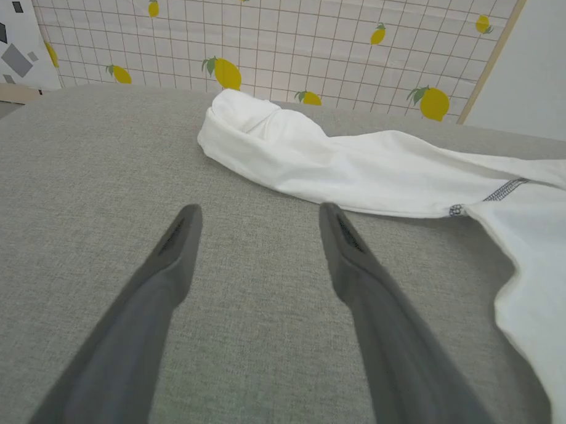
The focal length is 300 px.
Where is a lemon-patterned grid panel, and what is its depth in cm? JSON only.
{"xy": [288, 37], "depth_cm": 79.1}
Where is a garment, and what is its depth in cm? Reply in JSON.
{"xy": [362, 166], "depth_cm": 24.2}
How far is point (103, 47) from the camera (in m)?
0.891
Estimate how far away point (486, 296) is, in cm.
17.5
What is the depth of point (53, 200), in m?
0.220
